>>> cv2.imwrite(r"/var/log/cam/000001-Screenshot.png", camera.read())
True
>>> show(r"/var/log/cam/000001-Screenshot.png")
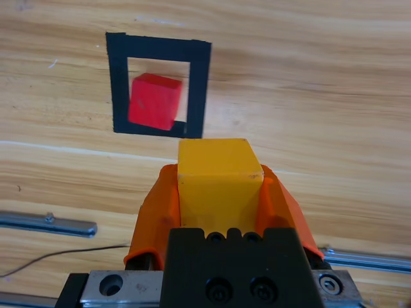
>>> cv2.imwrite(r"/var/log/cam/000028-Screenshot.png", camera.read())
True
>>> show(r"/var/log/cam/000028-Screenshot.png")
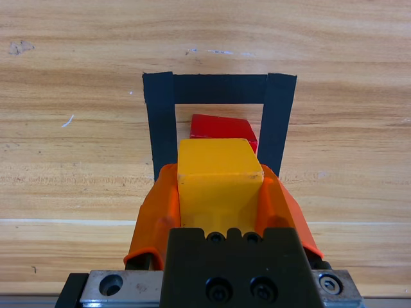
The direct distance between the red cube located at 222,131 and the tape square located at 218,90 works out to 3.0 centimeters.
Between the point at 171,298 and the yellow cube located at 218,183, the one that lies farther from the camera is the yellow cube located at 218,183.
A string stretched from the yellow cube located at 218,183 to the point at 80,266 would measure 22.2 centimeters.
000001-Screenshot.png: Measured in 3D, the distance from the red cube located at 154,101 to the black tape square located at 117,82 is 6.4 centimeters.
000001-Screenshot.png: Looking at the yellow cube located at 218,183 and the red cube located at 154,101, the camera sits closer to the yellow cube.
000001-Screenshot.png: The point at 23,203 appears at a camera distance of 34.5 centimeters.
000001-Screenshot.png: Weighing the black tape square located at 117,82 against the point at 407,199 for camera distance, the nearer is the black tape square located at 117,82.
